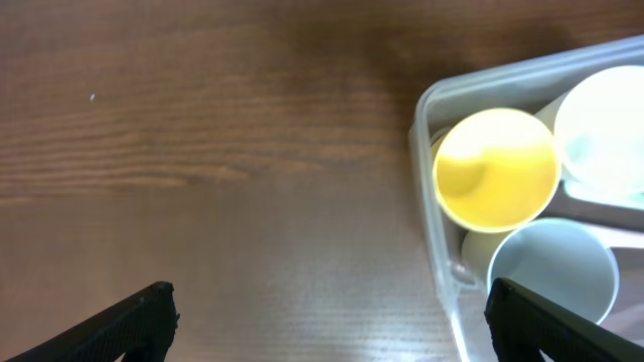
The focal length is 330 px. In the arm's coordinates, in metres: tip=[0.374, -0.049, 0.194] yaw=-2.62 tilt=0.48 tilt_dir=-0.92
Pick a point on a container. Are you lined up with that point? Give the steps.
Container: at (524, 84)
Going straight down, the gripper lands at: (338, 222)
Error right in the image ≈ 0.117 m
Error up in the image ≈ 0.097 m
Image right, in the arm's axes = (cos(yaw), sin(yaw)) = (cos(-2.62), sin(-2.62)) = (-0.867, -0.498)
Image up, in the arm's axes = (-sin(yaw), cos(yaw)) = (0.498, -0.867)
Move = error right · image right + error up · image up = 0.117 · (-0.867, -0.498) + 0.097 · (0.498, -0.867) = (-0.053, -0.142) m
Goal = tip + move = (0.374, -0.049) + (-0.053, -0.142) = (0.321, -0.191) m
Length of the move = √((-0.053)² + (-0.142)²) = 0.152 m
Lined up (within 0.02 m)? 0.152 ≥ 0.02, so no
